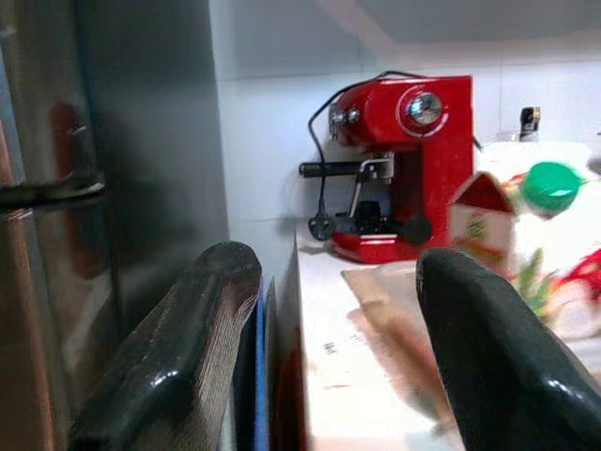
Operator: What's the distance from my viewpoint to the spot at (432, 284)?
Robot: Around 9.3 centimetres.
Operator: camera to the spot at (457, 315) distance pls
Robot: It's 7.8 centimetres away.
Operator: For this image, determine the depth of the spot at (516, 137).
Robot: Around 74.5 centimetres.
Operator: At what distance from the camera does the spot at (521, 378) appear?
Robot: Its depth is about 5.7 centimetres.
Operator: how far between the spot at (536, 287) and the spot at (226, 251)
Robot: Around 17.4 centimetres, point to point.
Operator: From this vantage point, how far off is the spot at (536, 287)?
Robot: The spot at (536, 287) sits about 19.5 centimetres away.
